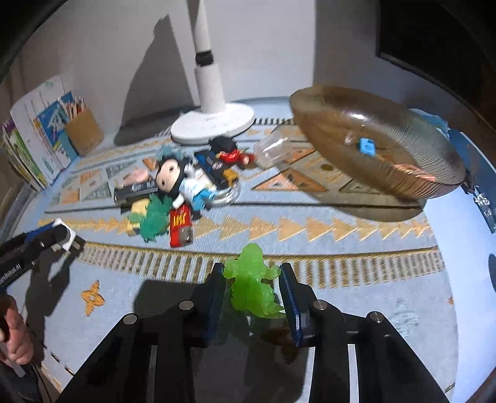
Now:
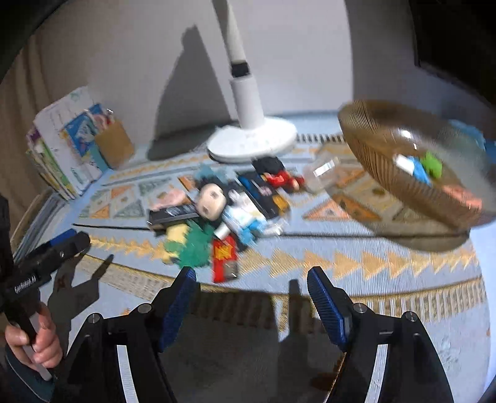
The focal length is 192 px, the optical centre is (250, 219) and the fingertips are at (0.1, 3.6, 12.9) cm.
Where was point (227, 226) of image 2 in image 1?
[182, 196]
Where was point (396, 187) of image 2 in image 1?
[345, 164]
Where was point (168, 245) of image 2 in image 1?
[131, 218]
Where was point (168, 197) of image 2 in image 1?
[132, 177]
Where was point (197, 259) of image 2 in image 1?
[155, 227]
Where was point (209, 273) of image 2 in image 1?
[168, 240]
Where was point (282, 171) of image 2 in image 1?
[236, 149]
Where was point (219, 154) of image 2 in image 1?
[180, 136]
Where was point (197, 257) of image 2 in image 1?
[156, 225]
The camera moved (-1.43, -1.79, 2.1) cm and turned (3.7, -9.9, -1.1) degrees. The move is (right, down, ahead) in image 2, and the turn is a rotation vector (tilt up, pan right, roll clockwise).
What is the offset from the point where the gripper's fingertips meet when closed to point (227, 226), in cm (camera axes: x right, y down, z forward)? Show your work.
In image 1: (182, 196)
Lens distortion: small
Without the rotation = (182, 196) rotated by (-3.7, 9.9, 1.1) degrees = (218, 208)
Parallax in y = 208 - 226 = -18 px
Pixels from centre = 208 - 219 = -11 px
Depth = (focal length * move down - pixels from centre * move ahead) / parallax = (192 * (-1.79) - (-11) * 2.1) / (-18) = (-343.68 - (-23.1)) / (-18) = -320.58 / (-18) = 17.8 cm
Right of the camera = (x - centre x) * depth / focal length = (227 - 250) * 17.8 / 192 = -2.1 cm
Down from the camera = (y - centre y) * depth / focal length = (226 - 219) * 17.8 / 192 = 0.6 cm
Offset = (right, down, depth) - fingertips = (-2.1, 0.6, 17.8) - (0.1, 3.6, 12.9) = (-2.2, -3.0, 4.9) cm
Between the fingers? no
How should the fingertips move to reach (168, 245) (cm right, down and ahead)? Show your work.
In image 1: (131, 218)
Lens distortion: too large to triangulate
Estimated depth ~ 17.1 cm
Right of the camera ~ -7.8 cm
Down from the camera ~ 2.5 cm
Offset = (right, down, depth) - fingertips = (-7.8, 2.5, 17.1) - (0.1, 3.6, 12.9) = (-7.9, -1.1, 4.2) cm
Between the fingers? no
